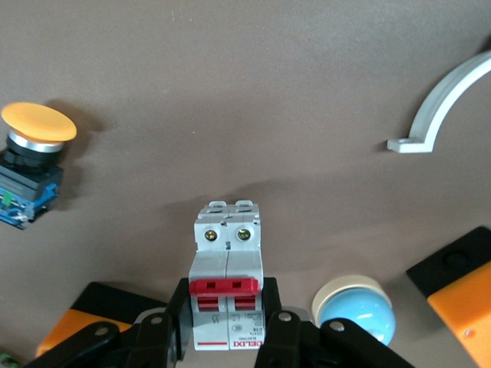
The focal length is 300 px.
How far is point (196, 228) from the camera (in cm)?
15.9
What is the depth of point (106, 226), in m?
0.230
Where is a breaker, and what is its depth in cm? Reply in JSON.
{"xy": [225, 274], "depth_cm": 14.1}
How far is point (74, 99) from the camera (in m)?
0.198
